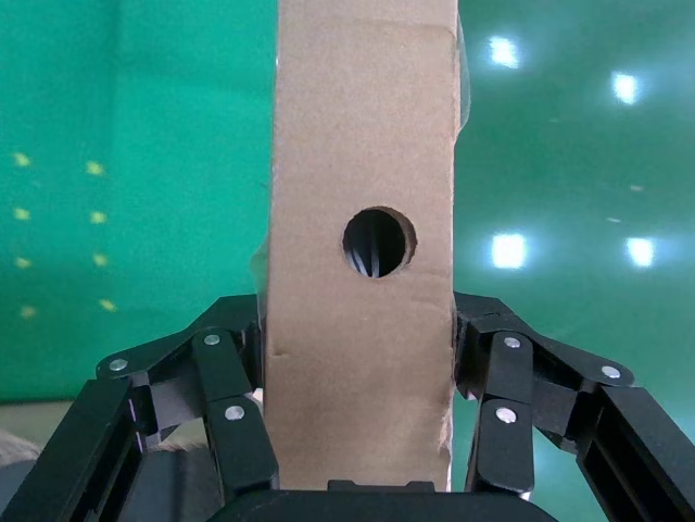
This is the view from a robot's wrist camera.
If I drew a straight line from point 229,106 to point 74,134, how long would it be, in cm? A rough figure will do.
18 cm.
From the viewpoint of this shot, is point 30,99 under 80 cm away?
Yes.
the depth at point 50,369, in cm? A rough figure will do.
47 cm.
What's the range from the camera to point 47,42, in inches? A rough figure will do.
20 in.
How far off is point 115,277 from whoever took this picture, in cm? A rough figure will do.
51 cm.
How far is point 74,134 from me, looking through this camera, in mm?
513 mm.
